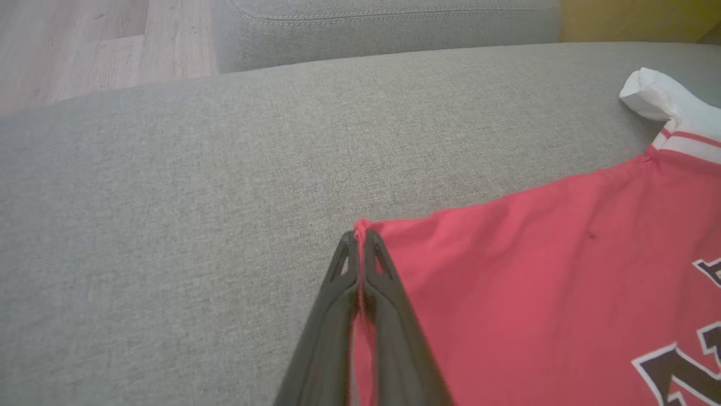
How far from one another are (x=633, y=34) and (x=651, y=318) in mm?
561

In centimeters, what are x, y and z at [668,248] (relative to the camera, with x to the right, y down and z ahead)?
(18.7, 2.0, 15.7)

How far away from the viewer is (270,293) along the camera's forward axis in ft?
0.452

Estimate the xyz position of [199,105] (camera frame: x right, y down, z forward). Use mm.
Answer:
(-122, -84, 206)

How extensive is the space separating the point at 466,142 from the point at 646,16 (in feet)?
1.718

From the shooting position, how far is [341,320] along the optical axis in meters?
0.069

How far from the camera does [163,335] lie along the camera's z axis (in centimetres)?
12.6

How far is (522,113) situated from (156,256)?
267mm

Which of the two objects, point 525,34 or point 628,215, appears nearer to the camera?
point 628,215

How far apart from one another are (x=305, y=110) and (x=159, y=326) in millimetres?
162

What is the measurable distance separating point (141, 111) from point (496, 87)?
0.930 feet

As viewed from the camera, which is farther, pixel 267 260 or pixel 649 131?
pixel 649 131

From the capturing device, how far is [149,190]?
0.163m

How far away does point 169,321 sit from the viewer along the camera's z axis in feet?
0.424

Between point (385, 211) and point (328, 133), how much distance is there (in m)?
0.073

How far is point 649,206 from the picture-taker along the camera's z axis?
0.558 ft

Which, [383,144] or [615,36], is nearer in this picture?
[383,144]

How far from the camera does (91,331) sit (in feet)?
0.410

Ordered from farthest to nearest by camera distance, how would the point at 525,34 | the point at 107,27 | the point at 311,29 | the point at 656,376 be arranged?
the point at 107,27 > the point at 525,34 > the point at 311,29 > the point at 656,376

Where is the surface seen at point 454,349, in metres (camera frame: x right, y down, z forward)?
(0.044, 0.063, 0.129)

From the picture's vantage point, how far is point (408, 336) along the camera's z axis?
0.206 feet

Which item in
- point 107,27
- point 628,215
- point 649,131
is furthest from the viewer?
point 107,27

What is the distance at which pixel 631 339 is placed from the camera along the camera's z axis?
0.135 metres
